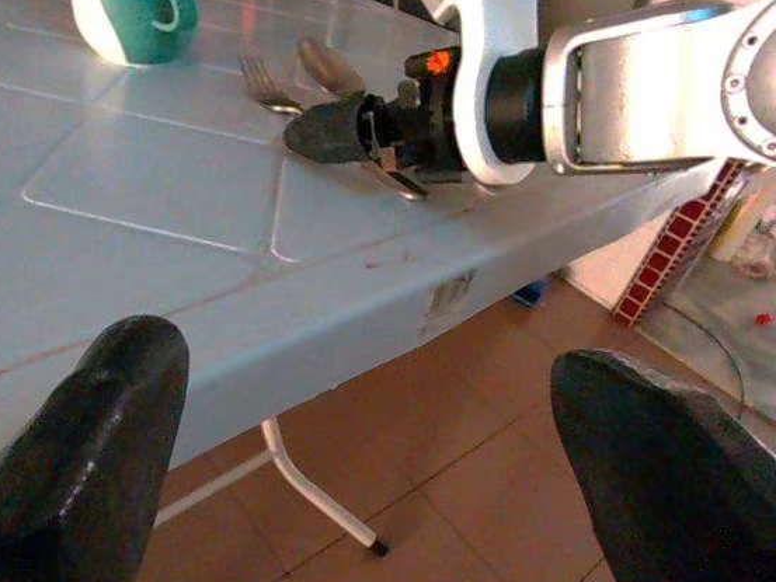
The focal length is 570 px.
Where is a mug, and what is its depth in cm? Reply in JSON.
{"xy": [138, 17], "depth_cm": 34.1}
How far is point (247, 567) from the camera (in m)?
0.853
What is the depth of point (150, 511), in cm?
8.4
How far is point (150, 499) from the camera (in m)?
0.084
